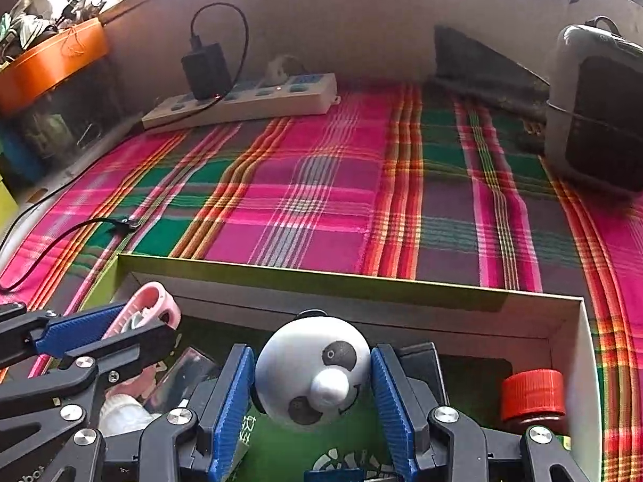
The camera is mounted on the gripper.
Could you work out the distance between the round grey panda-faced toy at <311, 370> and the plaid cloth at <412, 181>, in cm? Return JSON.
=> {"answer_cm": 16.7}
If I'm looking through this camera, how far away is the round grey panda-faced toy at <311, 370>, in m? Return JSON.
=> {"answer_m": 0.107}
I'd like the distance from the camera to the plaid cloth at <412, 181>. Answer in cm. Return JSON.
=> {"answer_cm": 22.0}
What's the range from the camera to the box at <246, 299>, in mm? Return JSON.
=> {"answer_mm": 159}
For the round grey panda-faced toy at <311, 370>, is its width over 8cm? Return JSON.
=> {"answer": false}
